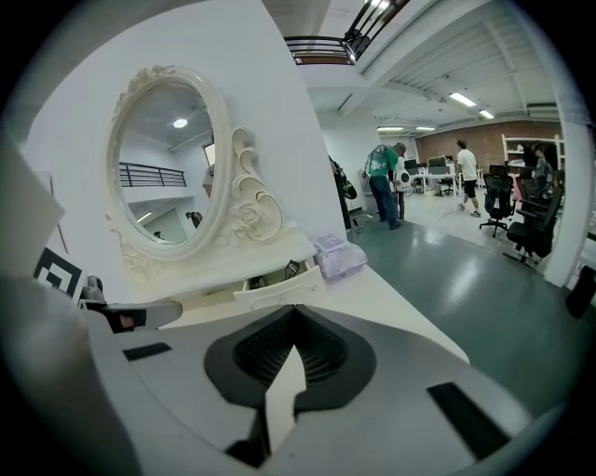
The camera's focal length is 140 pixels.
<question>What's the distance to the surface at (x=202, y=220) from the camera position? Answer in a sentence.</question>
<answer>I'd say 342 millimetres.</answer>
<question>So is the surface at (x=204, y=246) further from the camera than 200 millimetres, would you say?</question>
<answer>Yep.</answer>
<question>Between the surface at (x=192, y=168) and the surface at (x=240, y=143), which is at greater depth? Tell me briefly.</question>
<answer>Farther: the surface at (x=192, y=168)</answer>
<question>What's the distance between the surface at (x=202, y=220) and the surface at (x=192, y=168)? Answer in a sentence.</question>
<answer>It comes to 5116 millimetres.</answer>
